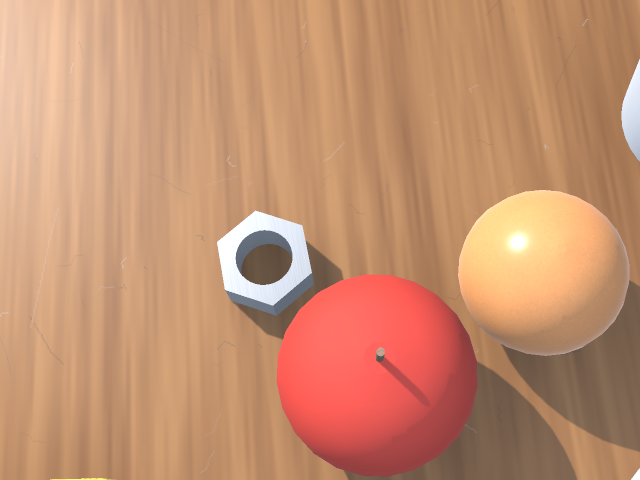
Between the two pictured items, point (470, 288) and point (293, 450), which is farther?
point (293, 450)

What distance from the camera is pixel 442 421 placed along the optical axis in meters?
0.25

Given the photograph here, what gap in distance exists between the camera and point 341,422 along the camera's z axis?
24.7cm

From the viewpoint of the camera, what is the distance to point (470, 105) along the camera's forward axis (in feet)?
1.11

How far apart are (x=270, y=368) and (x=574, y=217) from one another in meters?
0.12

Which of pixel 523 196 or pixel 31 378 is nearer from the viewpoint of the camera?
pixel 523 196

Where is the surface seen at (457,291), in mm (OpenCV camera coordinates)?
(52, 20, 314)

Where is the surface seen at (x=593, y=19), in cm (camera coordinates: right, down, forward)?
(11.5, -9.3, 34.8)

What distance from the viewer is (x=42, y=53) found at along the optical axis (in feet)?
1.15

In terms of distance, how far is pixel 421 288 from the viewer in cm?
26.9

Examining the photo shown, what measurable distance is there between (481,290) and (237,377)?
0.10 m

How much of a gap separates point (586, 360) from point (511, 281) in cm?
6.4

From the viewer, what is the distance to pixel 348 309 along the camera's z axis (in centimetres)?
25.6

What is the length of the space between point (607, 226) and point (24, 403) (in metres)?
0.22

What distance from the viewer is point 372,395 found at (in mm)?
245

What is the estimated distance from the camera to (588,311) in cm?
26.2

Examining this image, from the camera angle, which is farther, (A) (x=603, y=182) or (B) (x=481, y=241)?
(A) (x=603, y=182)
